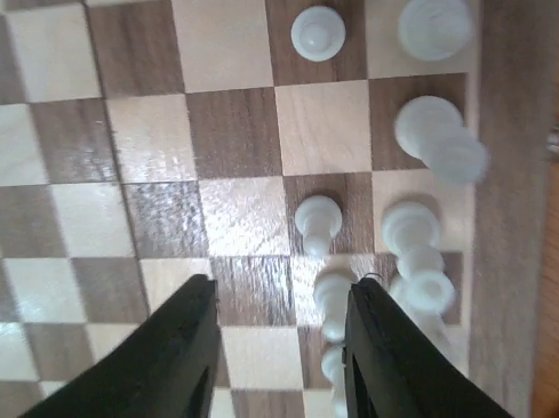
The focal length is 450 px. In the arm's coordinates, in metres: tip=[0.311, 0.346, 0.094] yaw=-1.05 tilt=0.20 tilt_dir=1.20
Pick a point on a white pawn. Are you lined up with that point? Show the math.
White pawn: at (318, 218)
Going straight down, the gripper lands at: (310, 191)
Gap right in the picture ~ 0.004 m
Gap up in the picture ~ -0.008 m
Picture right, in the arm's axes = (cos(yaw), sin(yaw)) = (cos(-1.05), sin(-1.05)) = (0.498, -0.867)
Picture up, in the arm's axes = (-sin(yaw), cos(yaw)) = (0.867, 0.498)
Move = gap right * picture right + gap up * picture up = 0.004 * (0.498, -0.867) + (-0.008) * (0.867, 0.498) = (-0.005, -0.007) m
Goal = tip + move = (0.311, 0.346) + (-0.005, -0.007) = (0.306, 0.339) m
Length of the move = sqrt((-0.005)**2 + (-0.007)**2) = 0.009 m
Lined up (within 0.02 m)? 0.009 < 0.02, so yes
